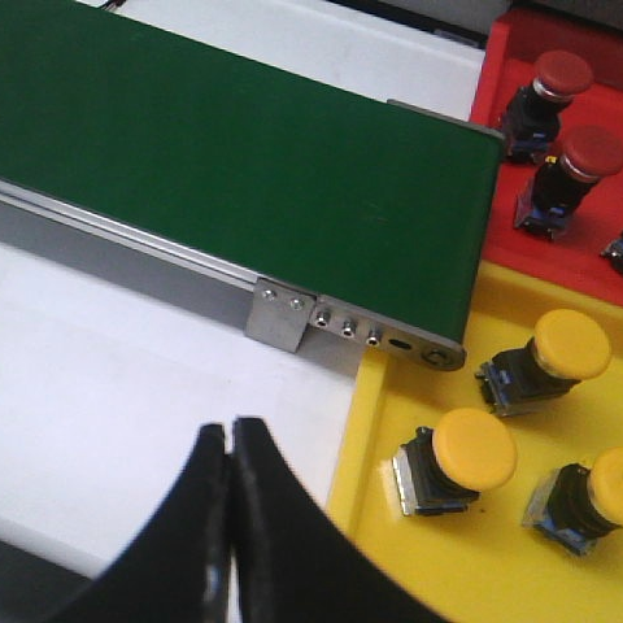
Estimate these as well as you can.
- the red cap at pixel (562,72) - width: 3.6 cm
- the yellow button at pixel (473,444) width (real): 3.7 cm
